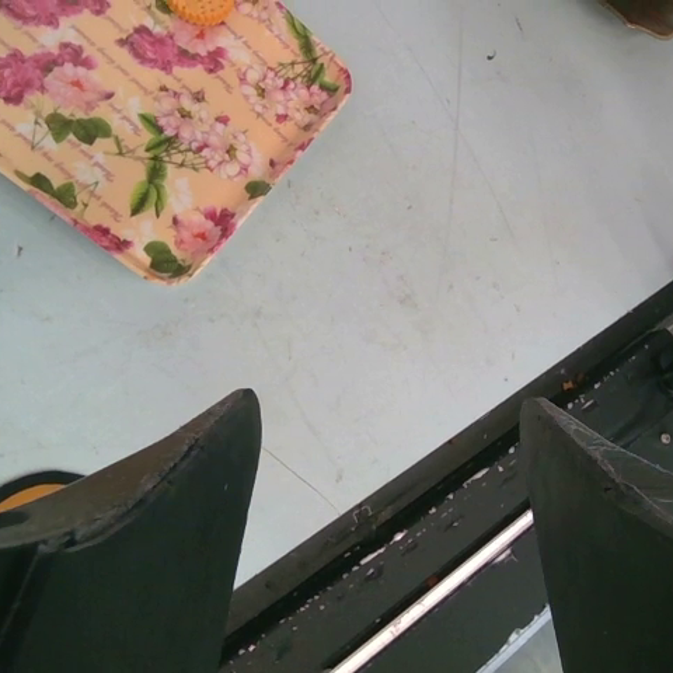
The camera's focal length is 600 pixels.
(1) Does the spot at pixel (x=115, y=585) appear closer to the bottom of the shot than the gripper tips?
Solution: Yep.
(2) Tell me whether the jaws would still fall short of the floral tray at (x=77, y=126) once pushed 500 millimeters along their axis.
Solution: Nope.
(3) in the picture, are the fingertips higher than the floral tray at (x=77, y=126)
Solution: Nope.
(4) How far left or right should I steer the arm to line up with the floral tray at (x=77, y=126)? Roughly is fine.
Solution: Left by 196 millimeters.
